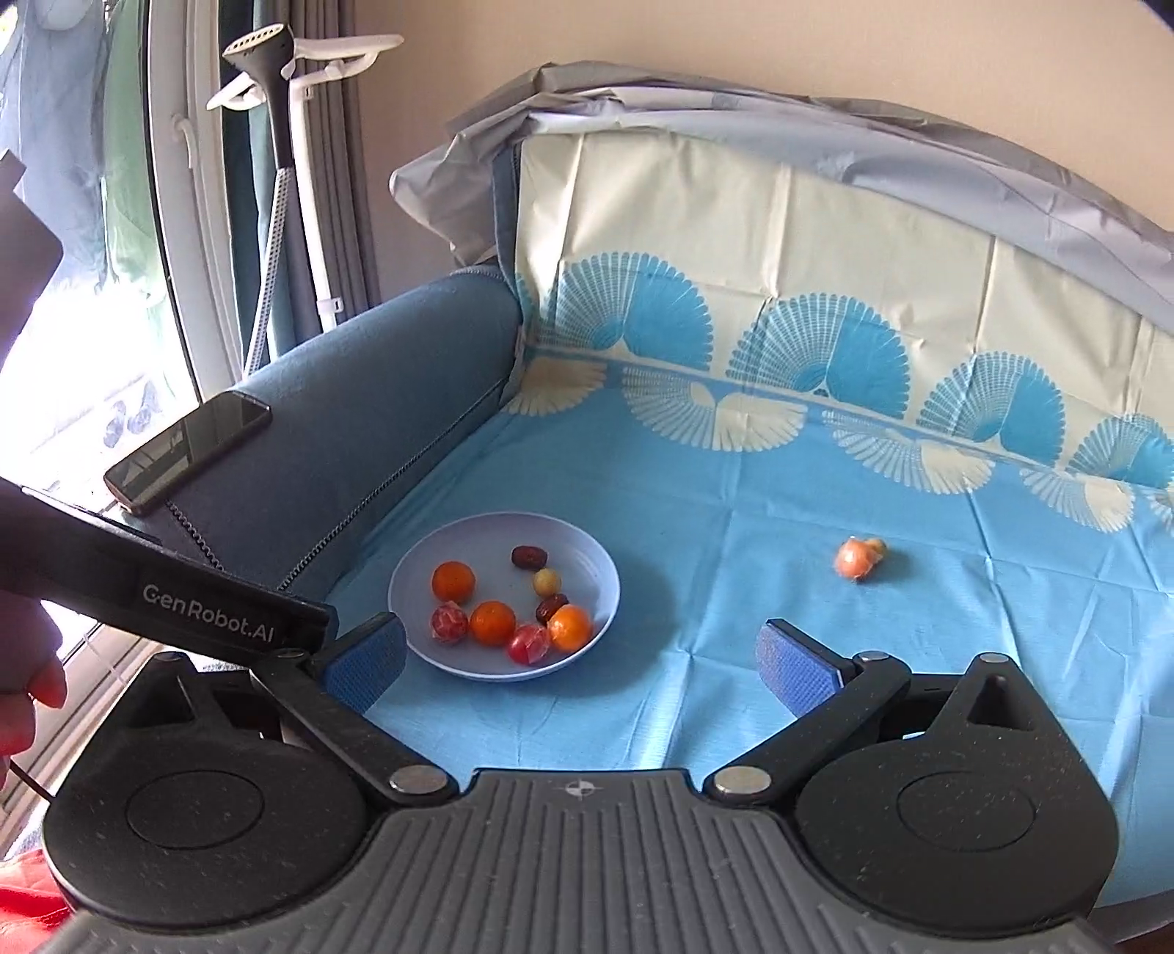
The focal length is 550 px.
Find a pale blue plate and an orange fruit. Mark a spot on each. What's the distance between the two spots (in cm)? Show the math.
Pale blue plate: at (483, 541), depth ≈ 51.8 cm
Orange fruit: at (491, 624), depth ≈ 41.9 cm
Gap across the image ≈ 6.1 cm
Depth gap = 51.8 - 41.9 = 9.9 cm
Total distance = √(gap across the image² + depth gap²) = √(6.1² + 9.9²) = 11.6 cm
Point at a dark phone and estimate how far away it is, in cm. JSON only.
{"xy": [140, 481], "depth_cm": 33.0}
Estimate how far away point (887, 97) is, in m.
0.602
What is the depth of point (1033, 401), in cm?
61.2
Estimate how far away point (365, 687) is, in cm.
10.4
